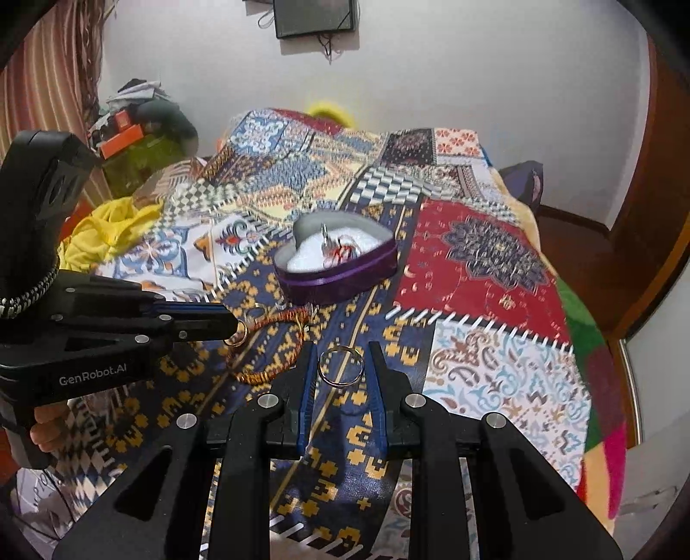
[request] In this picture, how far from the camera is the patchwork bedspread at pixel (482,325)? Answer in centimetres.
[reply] 16.5 centimeters.
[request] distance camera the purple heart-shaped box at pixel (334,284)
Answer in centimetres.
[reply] 19.7 centimeters.
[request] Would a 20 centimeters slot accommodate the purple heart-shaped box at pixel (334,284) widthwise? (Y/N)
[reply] Y.
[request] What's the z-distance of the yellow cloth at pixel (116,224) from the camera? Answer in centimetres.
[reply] 51.1 centimeters.
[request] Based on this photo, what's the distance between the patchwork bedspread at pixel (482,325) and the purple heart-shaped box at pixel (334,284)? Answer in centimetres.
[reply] 11.2 centimeters.
